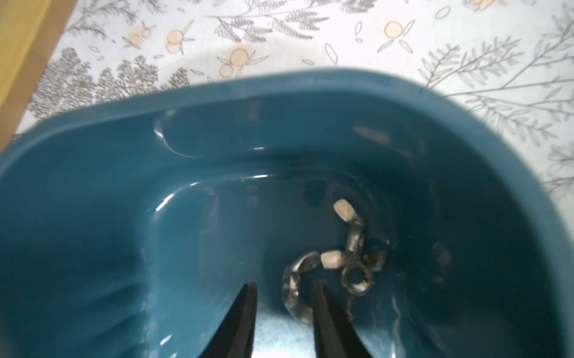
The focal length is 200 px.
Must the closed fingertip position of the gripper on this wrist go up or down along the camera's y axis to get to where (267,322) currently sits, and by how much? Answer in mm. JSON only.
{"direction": "down", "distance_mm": 20}

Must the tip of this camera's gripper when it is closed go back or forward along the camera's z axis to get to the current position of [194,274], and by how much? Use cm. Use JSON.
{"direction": "forward", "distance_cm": 1.9}

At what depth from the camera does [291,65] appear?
117 millimetres

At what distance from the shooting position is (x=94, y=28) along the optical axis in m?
0.141

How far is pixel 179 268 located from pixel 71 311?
0.043 metres

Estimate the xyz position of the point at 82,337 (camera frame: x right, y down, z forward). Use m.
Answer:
(-0.089, 0.066, 0.089)

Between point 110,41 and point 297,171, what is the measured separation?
0.511 feet

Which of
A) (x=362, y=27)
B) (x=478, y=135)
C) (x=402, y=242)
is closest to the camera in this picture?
(x=478, y=135)

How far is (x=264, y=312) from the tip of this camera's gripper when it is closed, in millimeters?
22

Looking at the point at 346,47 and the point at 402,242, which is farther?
the point at 346,47

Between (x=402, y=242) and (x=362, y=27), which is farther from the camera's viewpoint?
(x=362, y=27)

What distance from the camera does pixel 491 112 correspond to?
100mm

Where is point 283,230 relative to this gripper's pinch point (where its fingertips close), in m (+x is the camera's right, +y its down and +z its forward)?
(-0.001, -0.025, 0.013)

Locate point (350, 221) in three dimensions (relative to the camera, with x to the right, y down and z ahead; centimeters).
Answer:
(3.3, 2.0, 9.9)

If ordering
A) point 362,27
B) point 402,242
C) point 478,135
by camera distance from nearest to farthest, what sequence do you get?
point 478,135 → point 402,242 → point 362,27

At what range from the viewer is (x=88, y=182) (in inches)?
3.12

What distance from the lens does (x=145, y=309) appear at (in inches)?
4.48

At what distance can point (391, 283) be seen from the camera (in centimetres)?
9.7

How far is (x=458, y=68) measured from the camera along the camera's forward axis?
0.104 metres

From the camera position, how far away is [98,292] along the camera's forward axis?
0.096 metres

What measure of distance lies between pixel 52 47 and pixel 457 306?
0.268 meters

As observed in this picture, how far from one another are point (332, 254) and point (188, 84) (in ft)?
0.416

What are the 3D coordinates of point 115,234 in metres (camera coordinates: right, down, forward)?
(-0.086, 0.026, 0.102)

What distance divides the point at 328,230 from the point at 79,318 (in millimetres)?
119

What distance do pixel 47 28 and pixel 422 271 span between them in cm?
26.3

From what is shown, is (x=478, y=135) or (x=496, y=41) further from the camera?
(x=496, y=41)

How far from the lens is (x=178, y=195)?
11.7cm
